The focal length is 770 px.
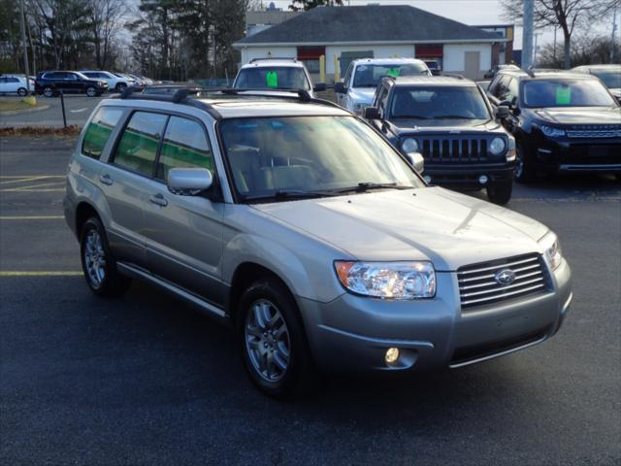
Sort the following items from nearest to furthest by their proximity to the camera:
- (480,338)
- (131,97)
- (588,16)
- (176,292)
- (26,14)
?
(480,338) → (176,292) → (131,97) → (588,16) → (26,14)

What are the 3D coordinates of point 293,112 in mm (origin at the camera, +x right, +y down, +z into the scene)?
(-123, -876, 5555)

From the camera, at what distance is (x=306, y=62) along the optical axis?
51.7 metres

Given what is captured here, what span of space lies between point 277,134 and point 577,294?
10.2ft

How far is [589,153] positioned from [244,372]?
8829mm

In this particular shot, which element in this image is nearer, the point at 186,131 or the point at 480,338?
the point at 480,338

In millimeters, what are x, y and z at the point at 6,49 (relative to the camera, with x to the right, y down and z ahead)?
(-29657, -17832, 74688)

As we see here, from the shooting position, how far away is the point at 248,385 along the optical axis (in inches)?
188

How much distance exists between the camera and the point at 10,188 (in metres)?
13.1

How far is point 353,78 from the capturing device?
18312mm

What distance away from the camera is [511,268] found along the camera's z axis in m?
4.25

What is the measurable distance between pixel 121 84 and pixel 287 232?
181ft

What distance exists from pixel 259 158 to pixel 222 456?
6.77ft

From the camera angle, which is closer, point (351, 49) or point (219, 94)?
point (219, 94)

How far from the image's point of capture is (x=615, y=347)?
17.5ft

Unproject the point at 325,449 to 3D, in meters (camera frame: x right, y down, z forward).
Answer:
(0.08, 1.11, 3.93)

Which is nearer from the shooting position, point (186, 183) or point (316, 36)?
point (186, 183)

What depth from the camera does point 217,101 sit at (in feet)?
18.6

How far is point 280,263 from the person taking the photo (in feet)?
14.0

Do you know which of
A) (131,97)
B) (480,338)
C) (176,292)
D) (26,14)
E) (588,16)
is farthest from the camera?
(26,14)

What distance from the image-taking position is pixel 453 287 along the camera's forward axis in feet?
13.1

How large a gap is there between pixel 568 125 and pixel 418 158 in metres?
6.84

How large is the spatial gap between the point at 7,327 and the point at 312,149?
2.78 m
